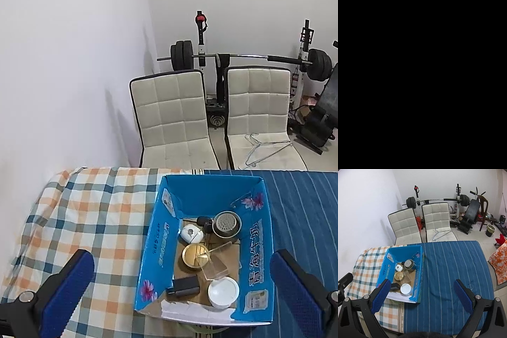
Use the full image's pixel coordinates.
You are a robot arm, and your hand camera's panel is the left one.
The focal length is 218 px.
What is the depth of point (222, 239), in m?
0.529
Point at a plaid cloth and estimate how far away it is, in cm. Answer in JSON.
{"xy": [95, 229], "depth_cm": 59.0}
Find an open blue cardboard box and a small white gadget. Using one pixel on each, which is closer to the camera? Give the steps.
Open blue cardboard box: pixel (257, 251), depth ≈ 44.0 cm
Small white gadget: pixel (190, 233), depth ≈ 53.0 cm
Depths: 44.0 < 53.0
Answer: open blue cardboard box
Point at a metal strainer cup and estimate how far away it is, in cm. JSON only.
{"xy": [227, 224], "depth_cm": 48.7}
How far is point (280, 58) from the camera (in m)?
1.527
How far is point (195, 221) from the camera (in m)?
0.566
